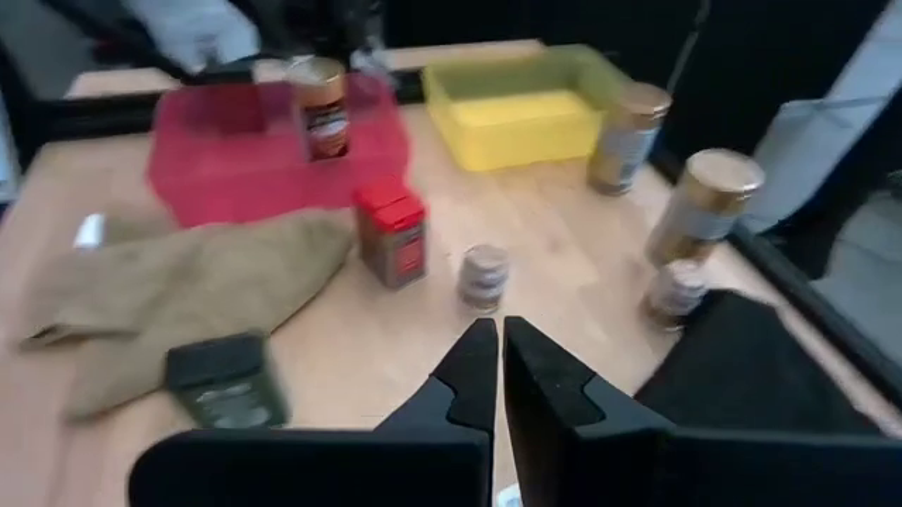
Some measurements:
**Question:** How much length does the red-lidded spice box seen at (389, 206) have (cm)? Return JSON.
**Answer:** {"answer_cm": 9.5}

